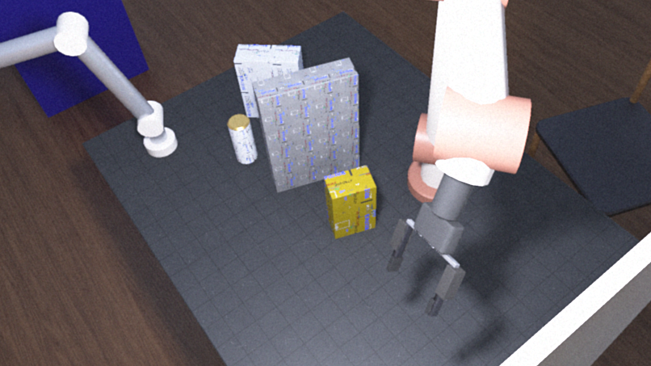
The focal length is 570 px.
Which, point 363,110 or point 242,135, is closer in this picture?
point 242,135

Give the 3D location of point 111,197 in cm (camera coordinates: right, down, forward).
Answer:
(-94.0, 6.4, 252.9)

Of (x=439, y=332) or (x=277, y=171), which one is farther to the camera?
(x=277, y=171)

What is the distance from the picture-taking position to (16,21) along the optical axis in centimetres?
245.4

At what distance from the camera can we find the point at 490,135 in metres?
0.77

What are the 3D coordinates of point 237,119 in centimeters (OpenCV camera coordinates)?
(-20.9, -15.0, 136.1)

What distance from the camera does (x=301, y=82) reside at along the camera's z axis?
1163 millimetres

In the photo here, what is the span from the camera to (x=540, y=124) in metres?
2.04

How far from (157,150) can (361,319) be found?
0.68m

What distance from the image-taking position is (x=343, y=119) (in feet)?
4.14

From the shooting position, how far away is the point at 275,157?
4.228 feet

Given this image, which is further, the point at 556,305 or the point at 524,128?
the point at 556,305

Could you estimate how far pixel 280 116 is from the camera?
1.20 metres

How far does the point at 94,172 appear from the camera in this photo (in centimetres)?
262.0

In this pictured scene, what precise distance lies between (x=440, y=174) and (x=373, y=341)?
15.79 inches

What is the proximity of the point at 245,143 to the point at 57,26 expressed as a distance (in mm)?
467

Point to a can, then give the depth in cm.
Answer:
(242, 138), 137.0 cm

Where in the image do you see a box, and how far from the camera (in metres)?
(350, 201), 1.204 metres

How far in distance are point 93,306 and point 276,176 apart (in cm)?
127.0
